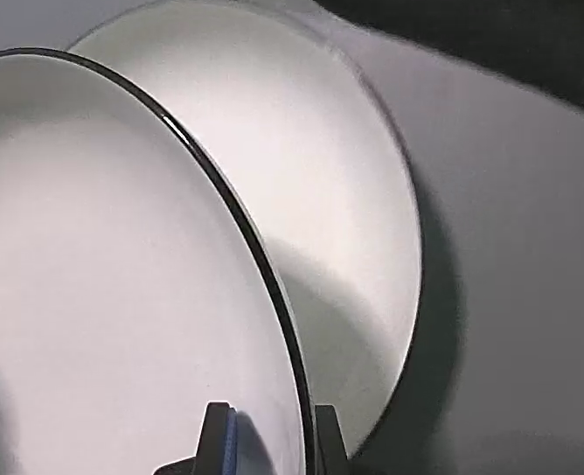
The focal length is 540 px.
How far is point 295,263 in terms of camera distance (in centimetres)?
16.1

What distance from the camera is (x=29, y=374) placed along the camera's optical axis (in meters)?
0.14

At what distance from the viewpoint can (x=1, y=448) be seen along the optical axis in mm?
146

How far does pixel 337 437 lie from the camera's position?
0.321ft

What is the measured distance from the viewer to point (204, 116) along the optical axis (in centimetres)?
17.3

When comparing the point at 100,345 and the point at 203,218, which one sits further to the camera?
the point at 100,345

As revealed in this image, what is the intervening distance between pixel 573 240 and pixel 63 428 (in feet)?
0.53

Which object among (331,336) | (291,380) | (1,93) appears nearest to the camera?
(291,380)

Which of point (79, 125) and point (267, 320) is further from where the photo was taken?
point (79, 125)

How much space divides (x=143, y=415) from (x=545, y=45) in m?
0.38

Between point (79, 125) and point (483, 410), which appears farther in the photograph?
point (483, 410)

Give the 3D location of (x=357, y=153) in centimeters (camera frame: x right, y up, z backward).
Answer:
(1.7, 2.2, -14.1)

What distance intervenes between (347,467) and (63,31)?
22.7 centimetres

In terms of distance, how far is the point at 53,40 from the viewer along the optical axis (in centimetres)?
22.7

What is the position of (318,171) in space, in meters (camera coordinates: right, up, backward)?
(0.008, 0.019, -0.154)

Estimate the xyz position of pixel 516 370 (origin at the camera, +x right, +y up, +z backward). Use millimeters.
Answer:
(69, -39, -150)

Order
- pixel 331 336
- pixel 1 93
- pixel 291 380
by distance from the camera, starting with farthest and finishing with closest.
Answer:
pixel 331 336, pixel 1 93, pixel 291 380

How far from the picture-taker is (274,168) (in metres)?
0.17

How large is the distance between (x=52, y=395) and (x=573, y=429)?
158 millimetres

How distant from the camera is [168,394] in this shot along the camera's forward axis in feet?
0.41

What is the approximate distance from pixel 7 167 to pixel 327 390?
0.11m

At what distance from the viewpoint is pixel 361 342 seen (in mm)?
140

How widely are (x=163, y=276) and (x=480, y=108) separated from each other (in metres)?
0.11
